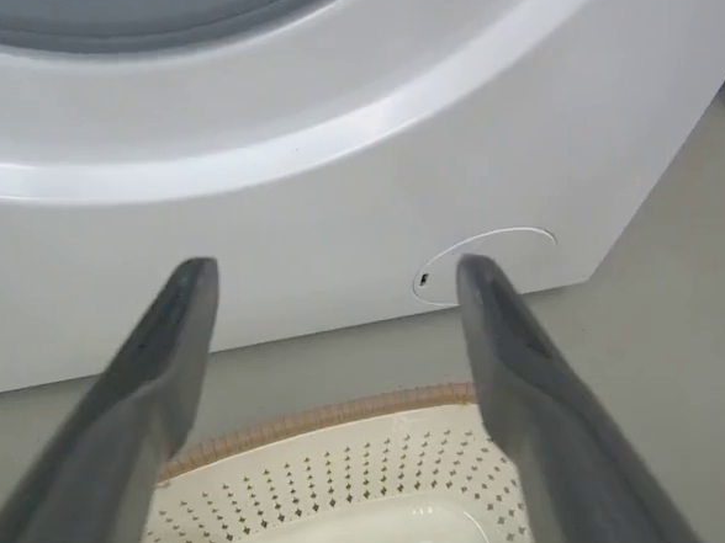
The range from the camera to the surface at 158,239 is 0.354 metres.
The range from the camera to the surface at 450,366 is 0.524 metres.
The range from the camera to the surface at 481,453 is 0.398 metres.
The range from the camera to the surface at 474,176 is 0.369 metres.
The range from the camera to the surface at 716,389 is 0.523 metres.
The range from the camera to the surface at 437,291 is 0.495 metres.
